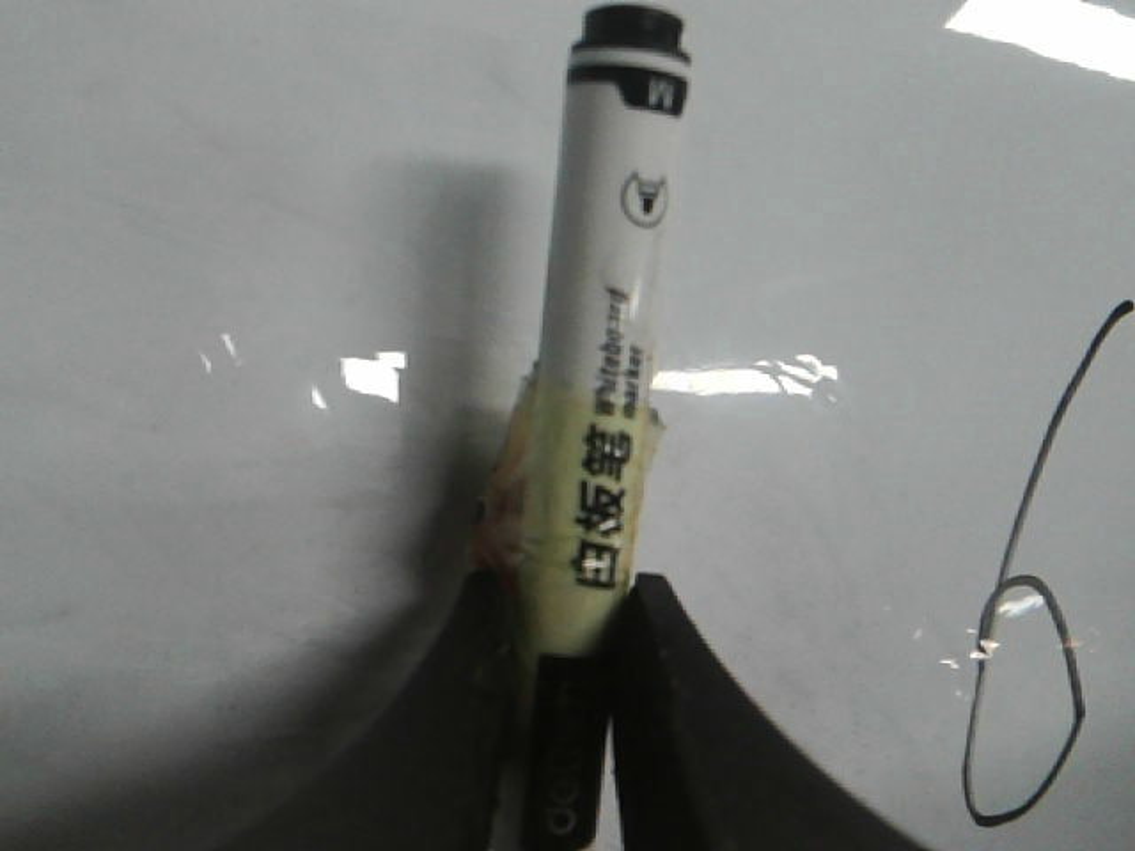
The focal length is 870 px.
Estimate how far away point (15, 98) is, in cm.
11.0
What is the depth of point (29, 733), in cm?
11.8
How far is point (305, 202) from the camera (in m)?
0.125
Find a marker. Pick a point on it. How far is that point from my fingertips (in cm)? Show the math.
Where the fingertips would meet: at (565, 638), depth ≈ 11.6 cm
Marker: at (628, 70), depth ≈ 9.3 cm
Forward = object depth - fingertip depth = 9.3 - 11.6 = -2.3 cm
Right of the fingertips ≈ 0.7 cm
Down from the fingertips ≈ -6.7 cm
Total distance = √(forward² + right² + down²) = √((-2.3)² + 0.7² + (-6.7)²) = 7.1 cm
